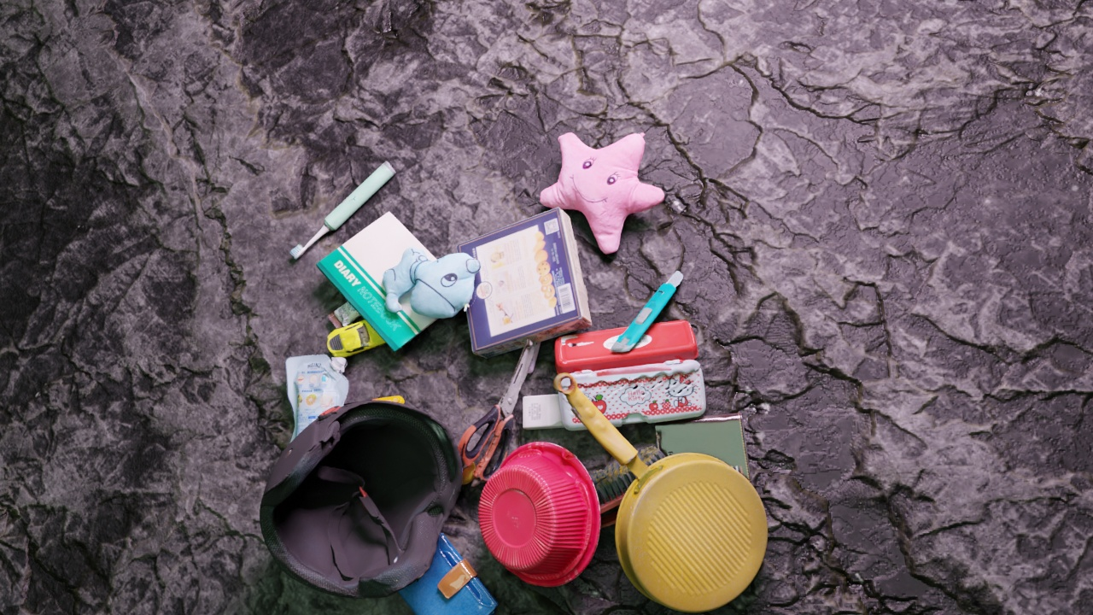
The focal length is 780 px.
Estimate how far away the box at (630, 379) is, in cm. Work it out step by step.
Edges: (555, 368), (702, 369)
Real size across the line of sight ≈ 20.4 cm
Size in the image = √((702 - 555)² + (369 - 368)²) = 147 px
Depth = focal length × real size / size in the image = 780 × 20.4 / 147 = 108.2 cm
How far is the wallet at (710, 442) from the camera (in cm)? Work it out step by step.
Edges: (657, 445), (745, 445)
Real size across the line of sight ≈ 12.1 cm
Size in the image = 745 - 657 = 88 px
Depth = focal length × real size / size in the image = 780 × 12.1 / 88 = 107.2 cm
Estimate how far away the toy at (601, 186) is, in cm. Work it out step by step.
Edges: (540, 193), (664, 193)
Real size across the line of sight ≈ 18.9 cm
Size in the image = 664 - 540 = 124 px
Depth = focal length × real size / size in the image = 780 × 18.9 / 124 = 118.9 cm
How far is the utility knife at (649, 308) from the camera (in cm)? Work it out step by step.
Edges: (682, 273), (617, 352)
Real size across the line of sight ≈ 14.5 cm
Size in the image = √((682 - 617)² + (352 - 273)²) = 102 px
Depth = focal length × real size / size in the image = 780 × 14.5 / 102 = 110.9 cm
